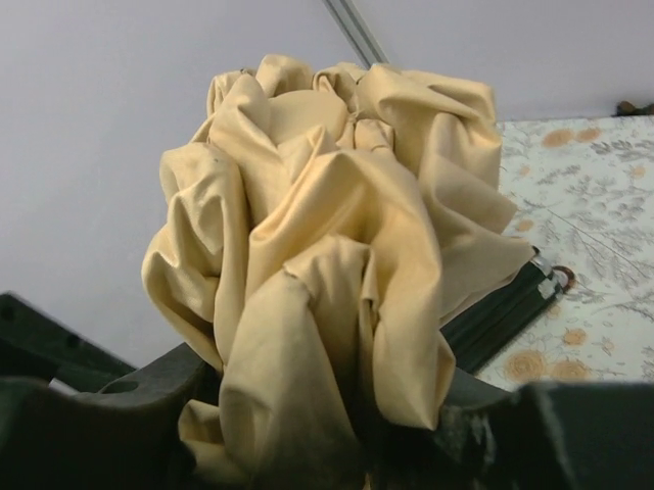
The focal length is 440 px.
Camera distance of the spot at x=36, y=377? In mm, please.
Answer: Approx. 213 mm
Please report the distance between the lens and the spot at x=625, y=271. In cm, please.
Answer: Approx. 45.9 cm
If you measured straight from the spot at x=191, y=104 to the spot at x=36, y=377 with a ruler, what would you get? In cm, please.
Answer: Approx. 54.5 cm
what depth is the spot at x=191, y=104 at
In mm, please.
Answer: Approx. 674 mm
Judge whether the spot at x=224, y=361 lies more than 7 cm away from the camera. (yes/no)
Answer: Yes
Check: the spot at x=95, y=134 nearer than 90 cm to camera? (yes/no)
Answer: Yes
